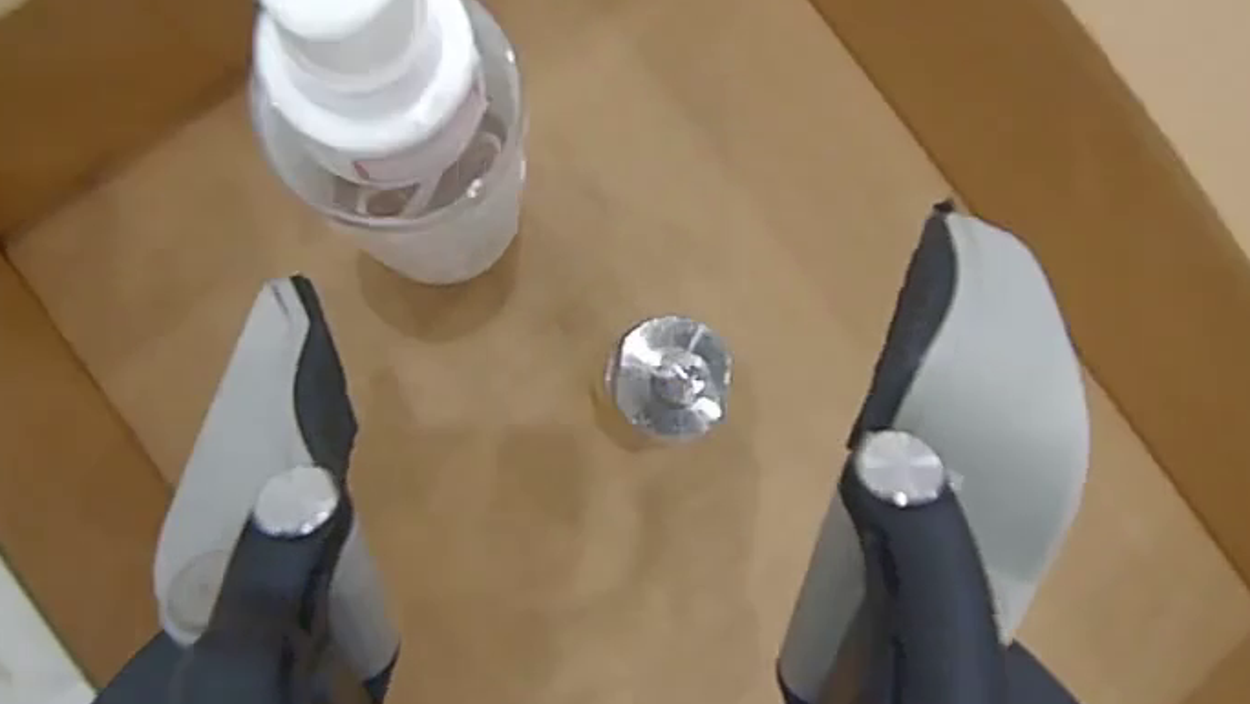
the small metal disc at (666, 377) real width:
0.9 inches
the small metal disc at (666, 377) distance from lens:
6.6 inches
